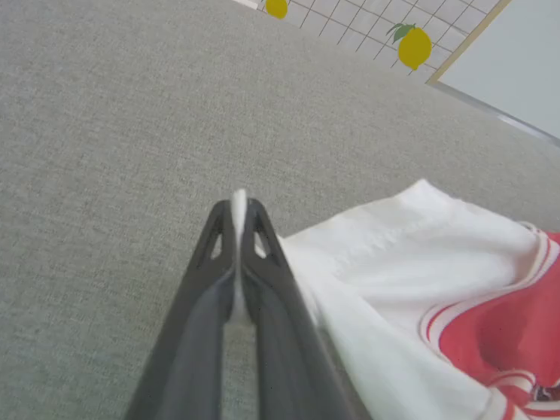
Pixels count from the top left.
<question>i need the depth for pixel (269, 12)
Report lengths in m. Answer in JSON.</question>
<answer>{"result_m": 0.852}</answer>
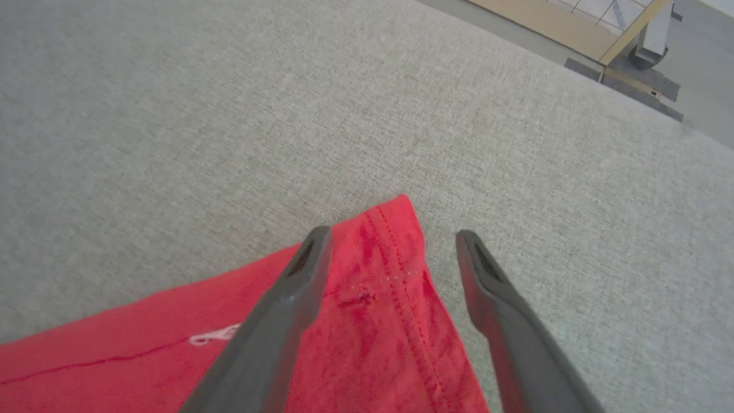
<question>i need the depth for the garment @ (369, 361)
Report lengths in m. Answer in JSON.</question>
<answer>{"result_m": 0.124}</answer>
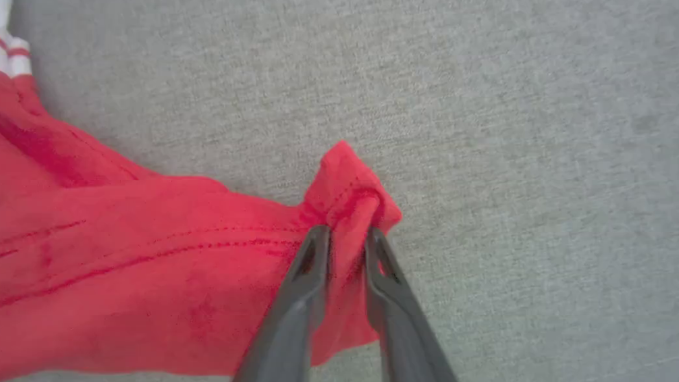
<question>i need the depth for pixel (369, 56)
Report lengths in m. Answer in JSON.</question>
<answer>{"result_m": 0.129}</answer>
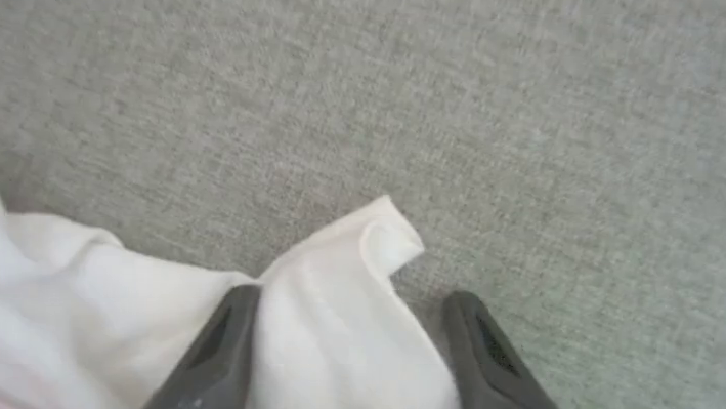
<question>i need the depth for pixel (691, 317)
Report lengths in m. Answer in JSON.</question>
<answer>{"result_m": 0.101}</answer>
